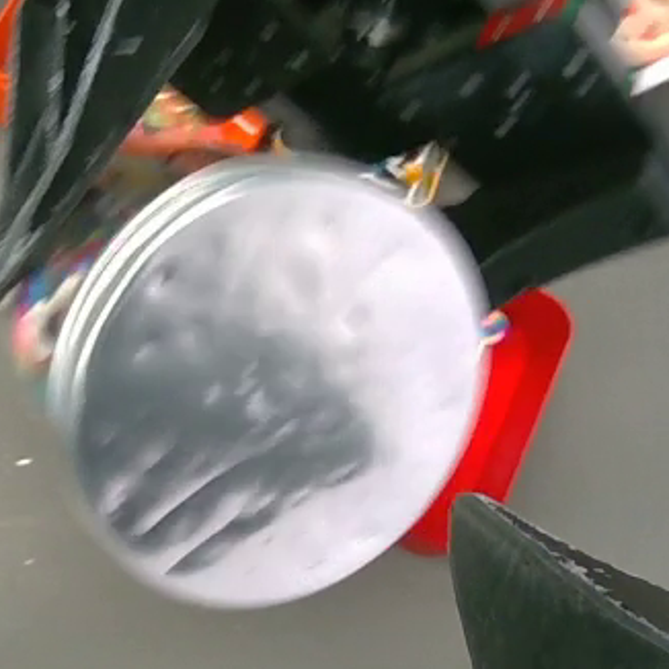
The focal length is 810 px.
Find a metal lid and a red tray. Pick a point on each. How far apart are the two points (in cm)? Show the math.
Metal lid: pixel (269, 376), depth ≈ 14.3 cm
Red tray: pixel (524, 360), depth ≈ 57.1 cm
Offset in the image plane ≈ 20.7 cm
Depth offset = 57.1 - 14.3 = 42.8 cm
Total distance = √(offset in the image plane² + depth offset²) = √(20.7² + 42.8²) = 47.5 cm
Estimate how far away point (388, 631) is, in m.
0.521
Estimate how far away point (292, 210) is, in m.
0.134
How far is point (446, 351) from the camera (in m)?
0.157
